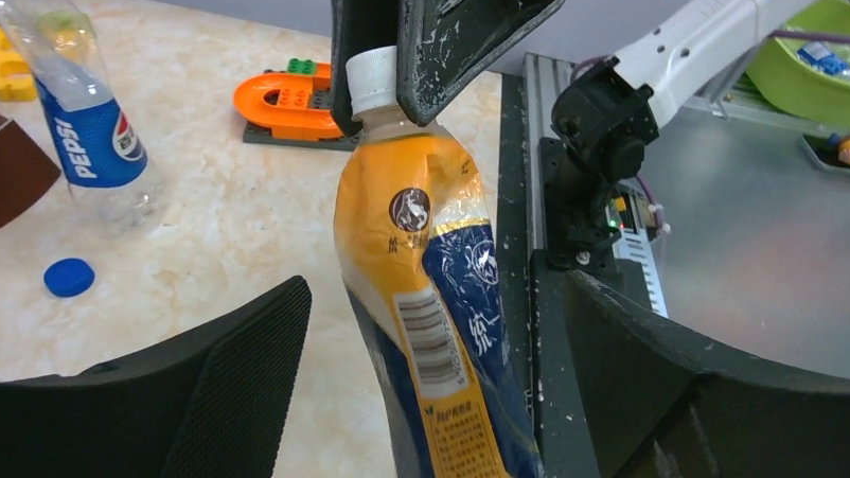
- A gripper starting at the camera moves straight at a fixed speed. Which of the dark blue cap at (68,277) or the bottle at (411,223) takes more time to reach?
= the dark blue cap
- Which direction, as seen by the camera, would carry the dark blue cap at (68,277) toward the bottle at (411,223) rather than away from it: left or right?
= right
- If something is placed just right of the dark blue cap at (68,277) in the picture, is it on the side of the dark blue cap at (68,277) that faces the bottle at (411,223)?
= yes
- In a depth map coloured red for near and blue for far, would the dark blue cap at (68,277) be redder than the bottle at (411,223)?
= no
